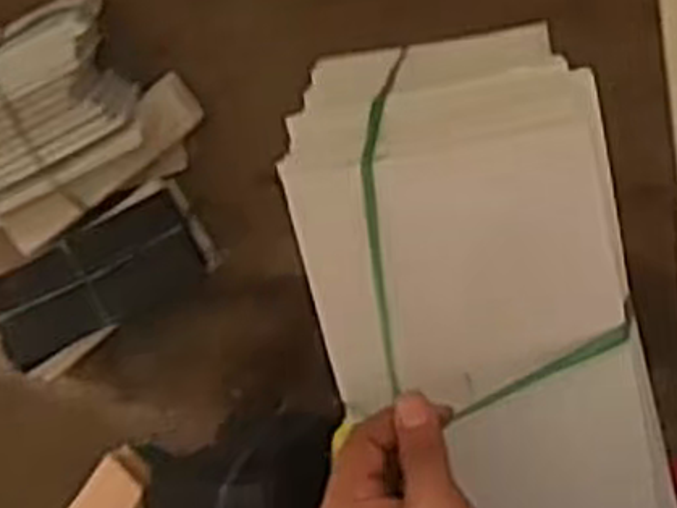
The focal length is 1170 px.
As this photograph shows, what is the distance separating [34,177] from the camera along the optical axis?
1.490 metres

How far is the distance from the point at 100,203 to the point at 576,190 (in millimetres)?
1024

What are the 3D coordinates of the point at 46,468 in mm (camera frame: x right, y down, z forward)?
(-381, 280, 1617)

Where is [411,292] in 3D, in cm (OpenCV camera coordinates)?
(3.8, 2.0, 61.3)

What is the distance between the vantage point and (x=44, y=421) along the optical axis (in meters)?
1.600

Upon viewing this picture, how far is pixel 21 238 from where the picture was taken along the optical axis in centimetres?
152.1

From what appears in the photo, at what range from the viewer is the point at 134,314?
154.7 cm

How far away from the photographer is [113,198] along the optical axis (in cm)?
151.8

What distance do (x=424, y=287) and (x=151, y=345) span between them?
3.266 ft

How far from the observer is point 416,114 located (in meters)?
0.593

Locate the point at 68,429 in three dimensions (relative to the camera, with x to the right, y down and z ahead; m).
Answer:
(-0.351, 0.228, 1.608)

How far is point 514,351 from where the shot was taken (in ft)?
1.979

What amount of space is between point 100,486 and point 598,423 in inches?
38.00

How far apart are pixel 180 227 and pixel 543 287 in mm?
957

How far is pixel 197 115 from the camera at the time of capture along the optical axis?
4.991 feet

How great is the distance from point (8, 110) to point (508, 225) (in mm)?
1016

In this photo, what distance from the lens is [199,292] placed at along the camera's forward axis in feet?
5.034

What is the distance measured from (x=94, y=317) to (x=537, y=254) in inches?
40.69
